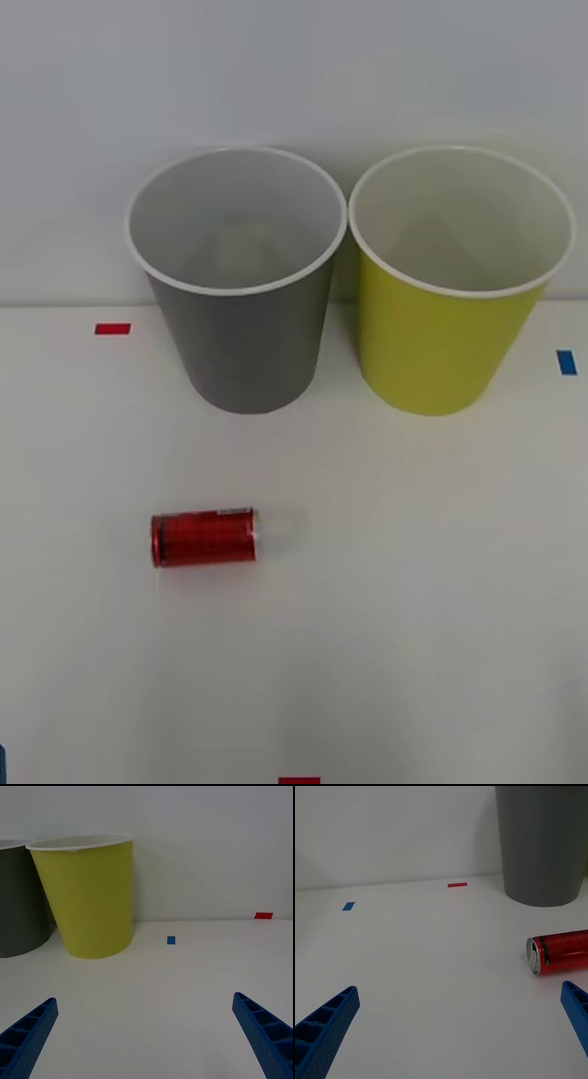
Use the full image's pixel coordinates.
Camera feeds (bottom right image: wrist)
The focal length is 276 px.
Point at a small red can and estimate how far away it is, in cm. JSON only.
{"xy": [568, 950], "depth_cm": 35.9}
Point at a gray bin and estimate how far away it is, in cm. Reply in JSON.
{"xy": [548, 834], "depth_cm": 44.9}
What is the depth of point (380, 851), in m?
0.640
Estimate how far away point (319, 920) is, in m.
0.552
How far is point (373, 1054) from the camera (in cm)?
29.6
